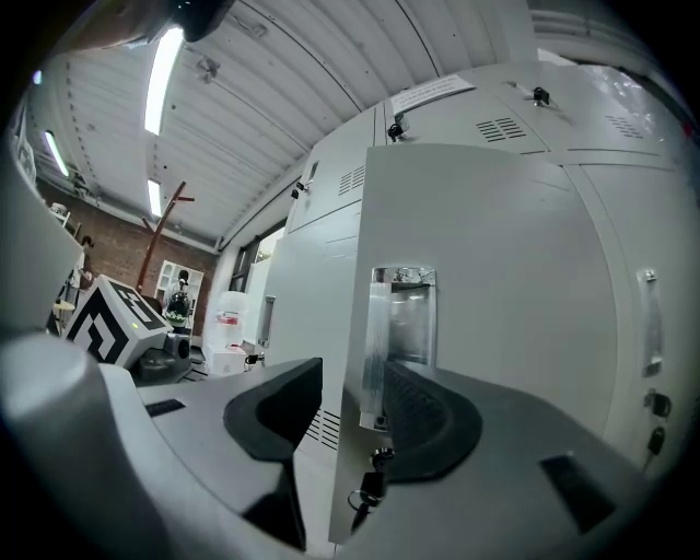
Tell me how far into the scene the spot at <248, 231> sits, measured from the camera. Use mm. It's 2789 millimeters away.
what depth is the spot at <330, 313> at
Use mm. Maybe 246 millimeters.
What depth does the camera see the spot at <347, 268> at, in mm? Depth: 255 millimeters.
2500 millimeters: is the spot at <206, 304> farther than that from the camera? Yes
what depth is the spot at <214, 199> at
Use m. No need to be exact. Roughly 2.21 meters.
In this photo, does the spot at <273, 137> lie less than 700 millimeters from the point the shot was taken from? No
